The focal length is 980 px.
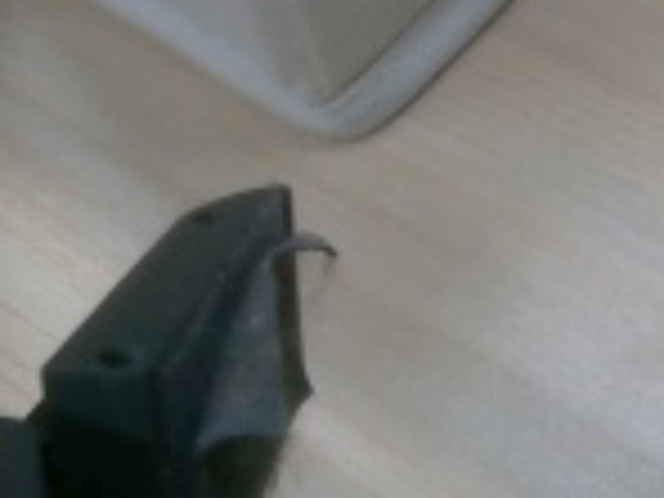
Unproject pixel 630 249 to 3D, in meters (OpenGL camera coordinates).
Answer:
(0.043, 0.000, -0.137)

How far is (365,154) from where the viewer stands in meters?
0.154

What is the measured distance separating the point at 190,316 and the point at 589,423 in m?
0.071

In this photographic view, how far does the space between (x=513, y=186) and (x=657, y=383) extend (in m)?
0.037

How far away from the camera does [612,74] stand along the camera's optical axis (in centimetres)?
15.0

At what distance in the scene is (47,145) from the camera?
0.168m

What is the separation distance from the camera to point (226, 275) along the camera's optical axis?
0.082 metres

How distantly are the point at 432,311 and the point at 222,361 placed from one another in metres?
0.065

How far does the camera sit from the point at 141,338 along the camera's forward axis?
7.3 cm

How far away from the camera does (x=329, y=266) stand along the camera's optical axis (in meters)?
0.147

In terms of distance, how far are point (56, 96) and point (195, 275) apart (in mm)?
101

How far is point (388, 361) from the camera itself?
0.454 ft

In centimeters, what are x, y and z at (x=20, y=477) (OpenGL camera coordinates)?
(-1.9, -1.4, -6.6)

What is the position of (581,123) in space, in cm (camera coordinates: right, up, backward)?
(3.9, 2.0, -14.7)

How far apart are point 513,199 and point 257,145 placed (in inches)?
1.66

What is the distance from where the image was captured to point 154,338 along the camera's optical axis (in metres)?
0.072

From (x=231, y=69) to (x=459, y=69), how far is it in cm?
3.6

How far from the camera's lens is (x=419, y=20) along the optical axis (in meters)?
0.151
